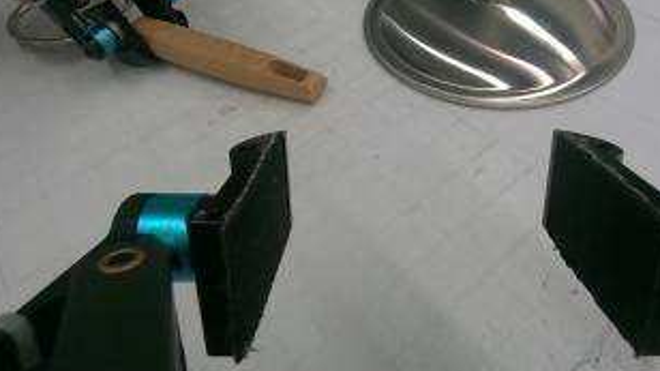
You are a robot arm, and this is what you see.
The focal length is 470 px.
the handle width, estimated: 2.0 centimeters
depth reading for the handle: 23.5 centimeters
